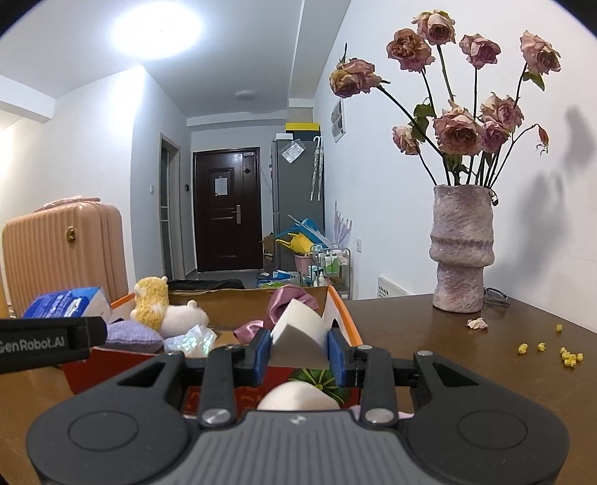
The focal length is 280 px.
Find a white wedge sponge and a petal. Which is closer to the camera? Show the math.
White wedge sponge: pixel (299, 336), depth: about 12.6 cm
Petal: pixel (478, 323), depth: about 38.2 cm
Depths: 12.6 < 38.2
Closer: white wedge sponge
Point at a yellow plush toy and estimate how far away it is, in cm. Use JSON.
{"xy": [151, 302], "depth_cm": 36.1}
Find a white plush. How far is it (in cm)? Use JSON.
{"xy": [183, 319], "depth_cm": 36.8}
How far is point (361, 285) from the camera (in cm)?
179.0
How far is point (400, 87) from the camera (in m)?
0.98
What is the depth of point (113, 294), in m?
0.45
